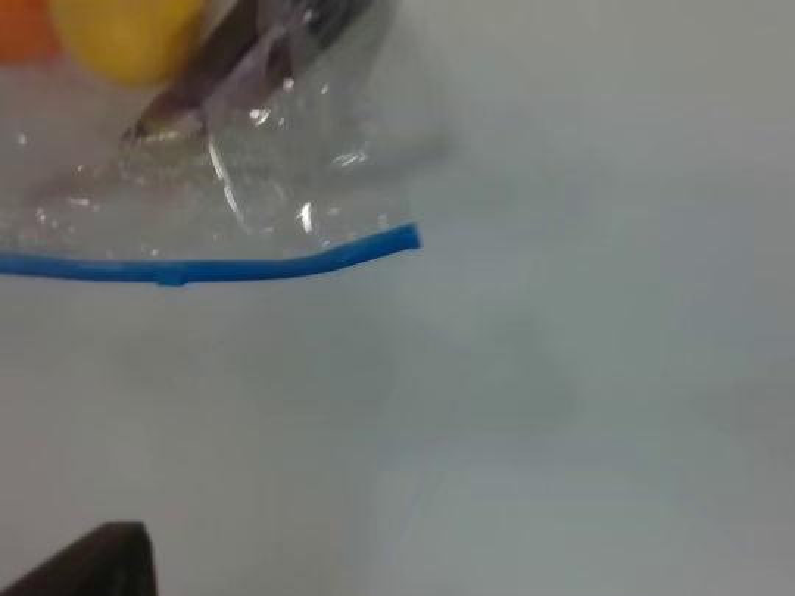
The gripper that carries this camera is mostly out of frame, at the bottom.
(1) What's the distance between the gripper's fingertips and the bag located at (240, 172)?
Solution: Approximately 354 mm
